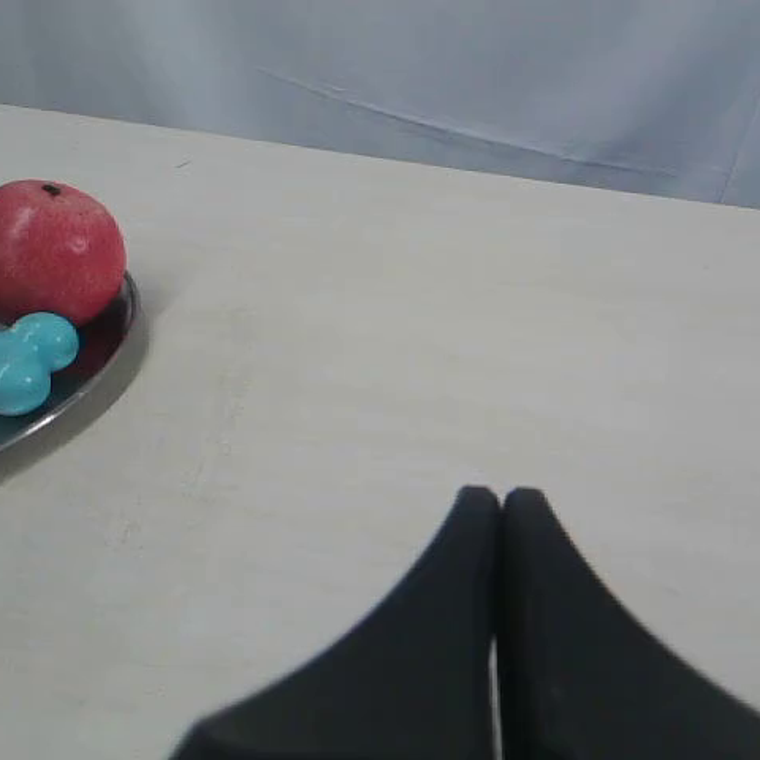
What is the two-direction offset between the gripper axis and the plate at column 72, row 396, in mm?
194 millimeters to the left and 78 millimeters down
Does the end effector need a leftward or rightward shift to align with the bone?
left
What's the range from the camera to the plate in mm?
374 millimeters
